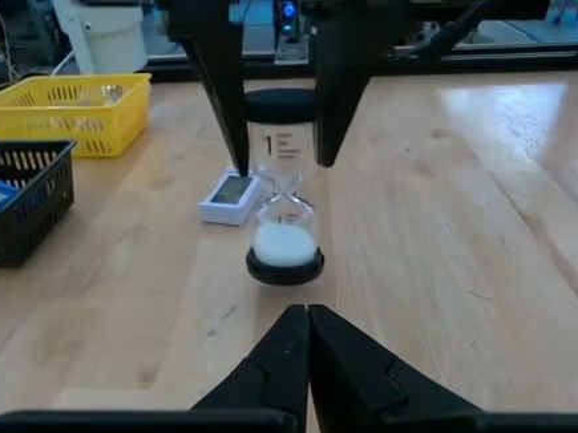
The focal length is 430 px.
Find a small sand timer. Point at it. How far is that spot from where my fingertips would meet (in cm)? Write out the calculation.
Where the fingertips would meet: pixel (304, 320), depth ≈ 11.0 cm
Small sand timer: pixel (285, 259), depth ≈ 24.1 cm
Forward = object depth - fingertip depth = 24.1 - 11.0 = 13.1 cm
Right of the fingertips ≈ 0.2 cm
Down from the fingertips ≈ -1.1 cm
Straight-line distance = sqrt(forward^2 + right^2 + down^2) = sqrt(13.1^2 + 0.2^2 + (-1.1)^2) = 13.1 cm
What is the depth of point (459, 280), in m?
0.268
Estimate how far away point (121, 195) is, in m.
0.377
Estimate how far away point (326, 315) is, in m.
0.098
